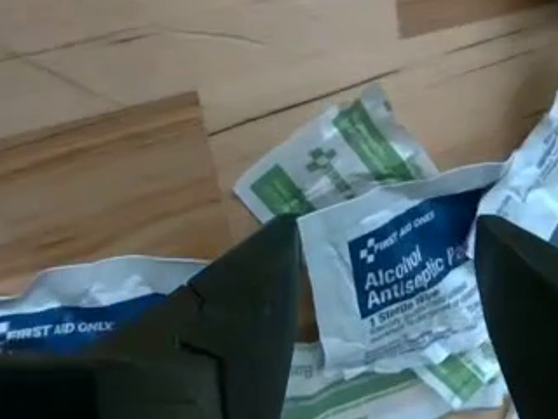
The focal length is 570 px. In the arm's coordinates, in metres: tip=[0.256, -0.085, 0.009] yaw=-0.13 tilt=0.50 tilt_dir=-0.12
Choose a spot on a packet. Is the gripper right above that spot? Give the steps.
Packet: pixel (400, 262)
Spot straight below the gripper: (365, 224)
Offset right in the picture ≈ 0.008 m
Offset up in the picture ≈ -0.011 m
Picture right, in the arm's axes = (cos(yaw), sin(yaw)) = (cos(-0.13), sin(-0.13)) = (0.992, -0.130)
Picture up, in the arm's axes = (-sin(yaw), cos(yaw)) = (0.130, 0.992)
Move = offset right × picture right + offset up × picture up = 0.008 × (0.992, -0.130) + (-0.011) × (0.130, 0.992) = (0.007, -0.012) m
Goal = tip + move = (0.256, -0.085) + (0.007, -0.012) = (0.263, -0.097) m
Distance to move = √(0.007² + (-0.012)²) = 0.014 m
Lined up (within 0.02 m)? 0.014 < 0.02, so yes
